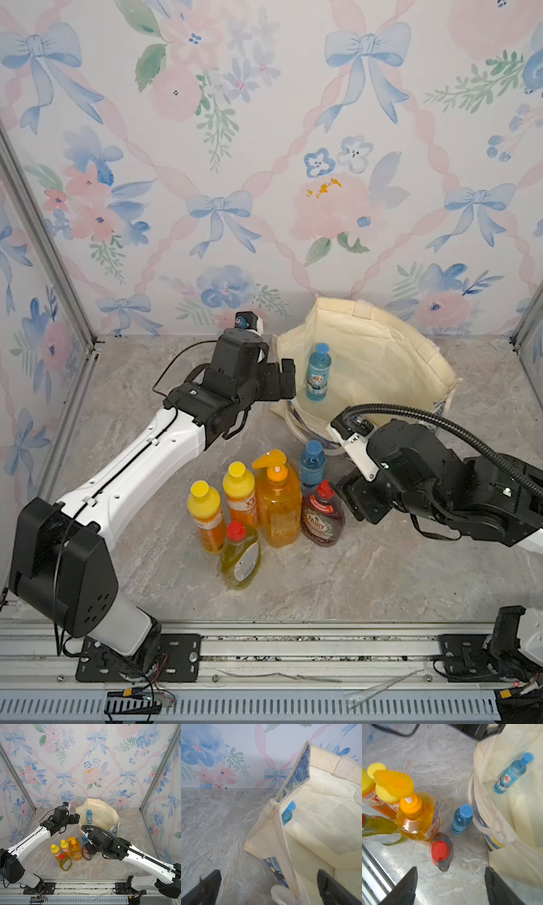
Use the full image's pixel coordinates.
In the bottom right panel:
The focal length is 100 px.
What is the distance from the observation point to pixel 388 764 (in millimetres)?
455

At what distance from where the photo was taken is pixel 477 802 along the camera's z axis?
7.18 inches

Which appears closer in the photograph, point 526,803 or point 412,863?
point 412,863

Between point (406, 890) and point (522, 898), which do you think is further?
point (522, 898)

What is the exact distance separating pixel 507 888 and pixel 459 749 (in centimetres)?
57.4

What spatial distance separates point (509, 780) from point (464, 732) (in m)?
0.290

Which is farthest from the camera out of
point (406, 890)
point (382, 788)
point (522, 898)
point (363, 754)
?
point (363, 754)

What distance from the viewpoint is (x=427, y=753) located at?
0.493 m

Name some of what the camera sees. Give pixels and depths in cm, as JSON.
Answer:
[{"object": "small blue bottle", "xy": [513, 773], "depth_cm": 33.5}, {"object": "red cap", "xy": [441, 850], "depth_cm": 16.1}]

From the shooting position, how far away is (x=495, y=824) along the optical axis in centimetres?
14.6

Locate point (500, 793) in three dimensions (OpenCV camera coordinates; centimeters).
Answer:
(21.0, -8.5, 43.8)

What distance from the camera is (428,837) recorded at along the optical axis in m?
0.222

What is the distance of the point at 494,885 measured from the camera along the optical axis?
0.076m

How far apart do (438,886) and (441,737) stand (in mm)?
633

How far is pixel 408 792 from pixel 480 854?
0.323 m

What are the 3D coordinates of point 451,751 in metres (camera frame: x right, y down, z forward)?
(-0.003, -0.296, 0.511)

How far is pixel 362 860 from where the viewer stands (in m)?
0.330

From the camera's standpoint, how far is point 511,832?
13.4cm
